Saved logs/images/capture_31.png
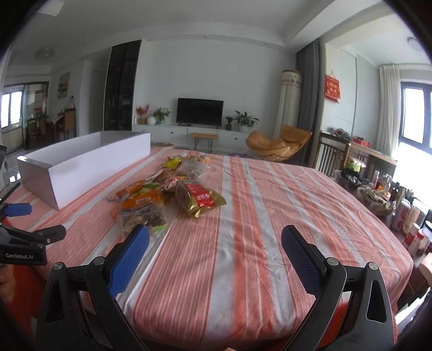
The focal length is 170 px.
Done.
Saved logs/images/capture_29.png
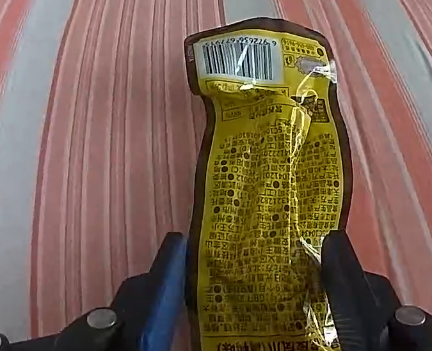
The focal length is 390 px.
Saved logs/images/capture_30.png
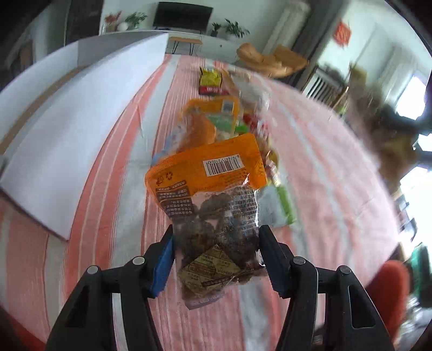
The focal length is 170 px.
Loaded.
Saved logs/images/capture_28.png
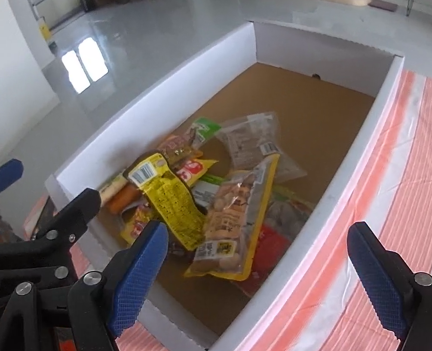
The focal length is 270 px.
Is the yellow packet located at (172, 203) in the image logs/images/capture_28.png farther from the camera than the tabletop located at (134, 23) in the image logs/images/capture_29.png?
yep
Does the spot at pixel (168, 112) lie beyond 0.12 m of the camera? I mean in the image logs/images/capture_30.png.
yep
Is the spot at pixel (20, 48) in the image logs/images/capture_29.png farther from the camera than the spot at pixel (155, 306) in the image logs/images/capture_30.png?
yep
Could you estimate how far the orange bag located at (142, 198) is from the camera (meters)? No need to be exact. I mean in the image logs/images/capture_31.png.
0.3 m
